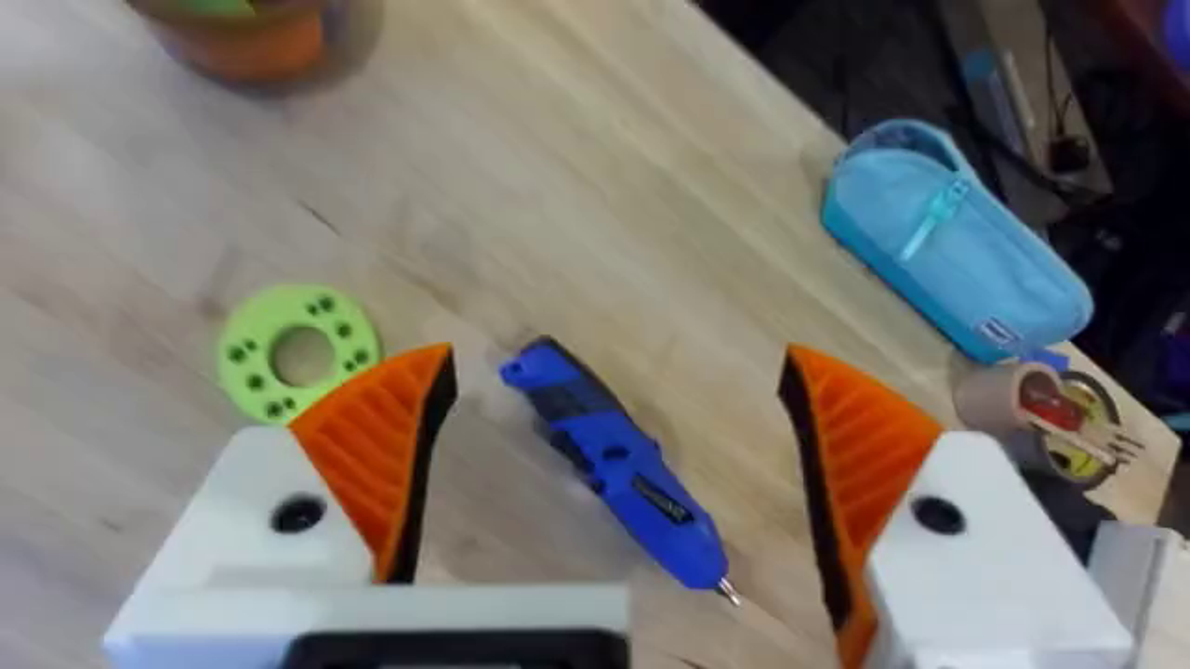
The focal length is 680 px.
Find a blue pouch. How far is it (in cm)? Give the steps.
Pixel: (958, 235)
Endpoints: (904, 299), (1000, 203)
Size in the image = √((1000 - 904)² + (299 - 203)²) = 136 px
Real size ≈ 10.4 cm
Depth = focal length × real size / size in the image = 680 × 10.4 / 136 = 52.0 cm
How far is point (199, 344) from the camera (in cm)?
41.4
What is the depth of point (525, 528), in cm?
46.2
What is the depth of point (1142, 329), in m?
1.462
